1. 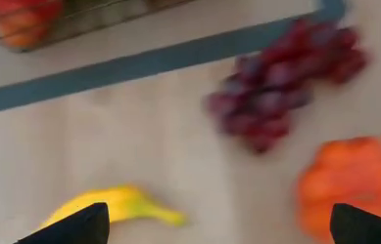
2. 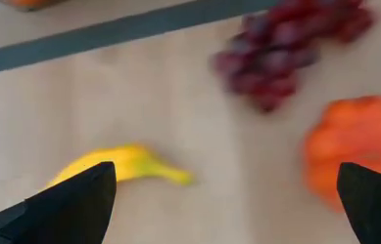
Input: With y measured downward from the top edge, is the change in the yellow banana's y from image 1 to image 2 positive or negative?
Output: negative
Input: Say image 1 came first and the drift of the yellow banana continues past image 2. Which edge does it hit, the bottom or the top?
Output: the top
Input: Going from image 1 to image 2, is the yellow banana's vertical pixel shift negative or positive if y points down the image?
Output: negative
